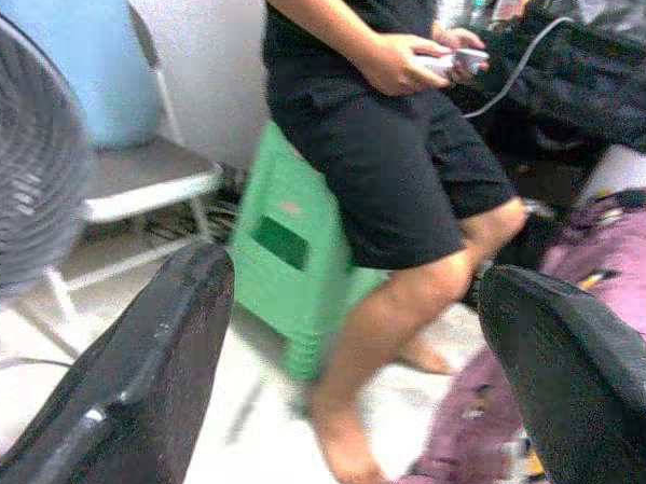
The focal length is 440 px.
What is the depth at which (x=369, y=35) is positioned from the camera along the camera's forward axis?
665mm

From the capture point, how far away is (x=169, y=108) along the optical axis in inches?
45.35

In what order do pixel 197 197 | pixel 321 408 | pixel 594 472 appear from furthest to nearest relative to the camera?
pixel 197 197 > pixel 321 408 > pixel 594 472

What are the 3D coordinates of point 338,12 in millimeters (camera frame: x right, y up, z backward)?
(22, 342, -655)

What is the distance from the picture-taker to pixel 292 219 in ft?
3.09

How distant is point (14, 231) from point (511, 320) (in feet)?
1.48

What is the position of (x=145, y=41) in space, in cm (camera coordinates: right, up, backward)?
(-42.6, 48.1, -106.0)

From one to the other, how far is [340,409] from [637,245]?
855 mm

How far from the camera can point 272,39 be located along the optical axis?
778 millimetres

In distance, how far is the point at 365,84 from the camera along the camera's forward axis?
72.7 centimetres

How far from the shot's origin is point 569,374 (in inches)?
2.71

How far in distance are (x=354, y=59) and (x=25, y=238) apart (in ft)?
1.68

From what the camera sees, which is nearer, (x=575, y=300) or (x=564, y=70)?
(x=575, y=300)

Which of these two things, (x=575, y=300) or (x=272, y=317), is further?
(x=272, y=317)

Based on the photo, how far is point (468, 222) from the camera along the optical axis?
938 millimetres

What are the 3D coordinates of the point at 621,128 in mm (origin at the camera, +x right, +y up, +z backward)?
(691, 262, -1001)

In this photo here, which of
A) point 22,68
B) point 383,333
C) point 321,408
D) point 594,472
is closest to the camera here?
point 594,472

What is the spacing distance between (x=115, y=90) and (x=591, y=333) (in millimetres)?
1116

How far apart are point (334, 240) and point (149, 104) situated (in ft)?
1.94

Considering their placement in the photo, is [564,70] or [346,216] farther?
[564,70]

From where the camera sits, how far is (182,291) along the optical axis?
7.4 centimetres

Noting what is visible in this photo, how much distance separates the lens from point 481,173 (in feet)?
2.94

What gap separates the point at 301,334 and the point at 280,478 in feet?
0.93
